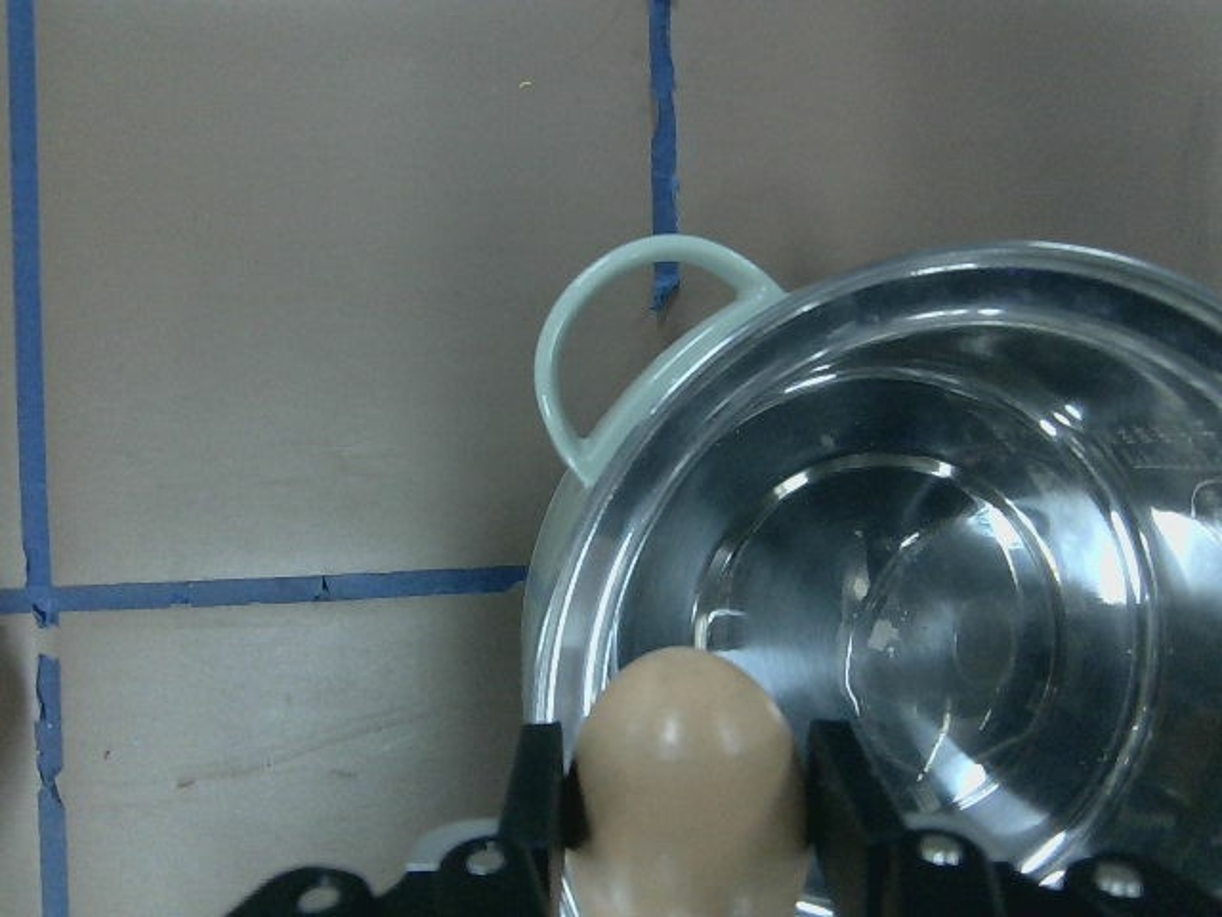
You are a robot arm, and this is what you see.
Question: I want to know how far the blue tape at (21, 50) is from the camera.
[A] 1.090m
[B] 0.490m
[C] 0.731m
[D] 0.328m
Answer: [D] 0.328m

